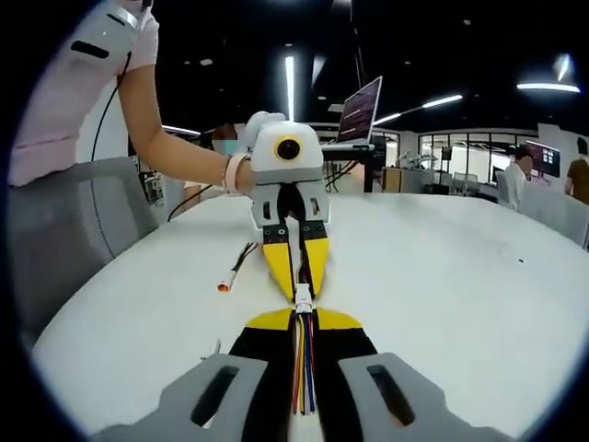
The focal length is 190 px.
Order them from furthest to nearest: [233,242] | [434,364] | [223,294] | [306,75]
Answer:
[306,75]
[233,242]
[223,294]
[434,364]

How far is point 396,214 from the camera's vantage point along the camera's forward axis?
37.3 centimetres

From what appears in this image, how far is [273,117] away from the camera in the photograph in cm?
20.4

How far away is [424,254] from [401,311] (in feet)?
0.372

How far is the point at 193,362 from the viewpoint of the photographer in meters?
0.080

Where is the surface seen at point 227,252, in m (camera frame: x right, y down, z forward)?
(-0.086, 0.033, 0.220)

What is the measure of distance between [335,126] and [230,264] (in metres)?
6.063

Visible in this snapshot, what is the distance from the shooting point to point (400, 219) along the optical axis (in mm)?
337

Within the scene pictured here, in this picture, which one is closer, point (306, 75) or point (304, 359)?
point (304, 359)

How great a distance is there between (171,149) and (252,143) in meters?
0.188

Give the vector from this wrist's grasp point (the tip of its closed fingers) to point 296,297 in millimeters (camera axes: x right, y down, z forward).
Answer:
(-14, -3, 5)

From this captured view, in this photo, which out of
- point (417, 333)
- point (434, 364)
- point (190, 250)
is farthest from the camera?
point (190, 250)

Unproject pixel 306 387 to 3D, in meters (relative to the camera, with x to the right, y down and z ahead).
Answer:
(0.003, 0.078, 0.070)

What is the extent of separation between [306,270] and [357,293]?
0.154 feet

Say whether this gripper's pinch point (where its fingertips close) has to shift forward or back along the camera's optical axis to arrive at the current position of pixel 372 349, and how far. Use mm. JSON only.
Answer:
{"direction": "back", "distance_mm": 67}

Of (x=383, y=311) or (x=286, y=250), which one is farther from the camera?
(x=286, y=250)

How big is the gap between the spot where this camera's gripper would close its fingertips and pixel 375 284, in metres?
0.061

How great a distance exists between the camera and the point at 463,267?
0.527ft

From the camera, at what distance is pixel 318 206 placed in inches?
7.68

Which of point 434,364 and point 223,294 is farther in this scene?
point 223,294

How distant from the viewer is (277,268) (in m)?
0.150

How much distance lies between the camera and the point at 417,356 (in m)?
0.080

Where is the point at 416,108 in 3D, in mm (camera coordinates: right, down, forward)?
(2856, -2870, 3517)

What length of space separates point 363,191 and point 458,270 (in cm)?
60.1

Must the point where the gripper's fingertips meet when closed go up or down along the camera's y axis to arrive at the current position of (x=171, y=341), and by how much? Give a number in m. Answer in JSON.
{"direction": "down", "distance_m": 0.021}

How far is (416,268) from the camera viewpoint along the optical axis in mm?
174

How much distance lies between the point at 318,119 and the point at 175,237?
19.628ft
